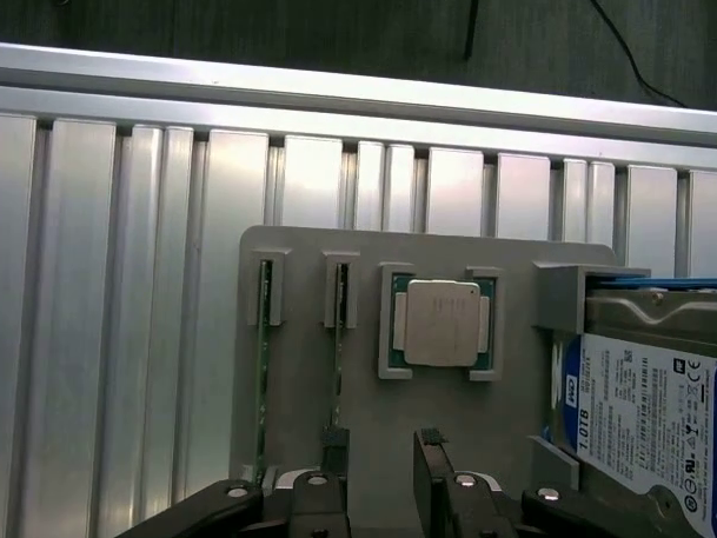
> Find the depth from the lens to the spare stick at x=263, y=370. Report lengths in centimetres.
22.1 cm.
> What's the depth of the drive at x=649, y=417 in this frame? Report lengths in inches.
6.9 in.
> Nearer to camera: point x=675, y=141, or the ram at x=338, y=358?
The ram at x=338, y=358.
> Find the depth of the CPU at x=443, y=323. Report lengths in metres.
0.233 m.
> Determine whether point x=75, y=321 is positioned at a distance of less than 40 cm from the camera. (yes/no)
Yes.
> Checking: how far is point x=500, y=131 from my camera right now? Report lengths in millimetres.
263 mm.
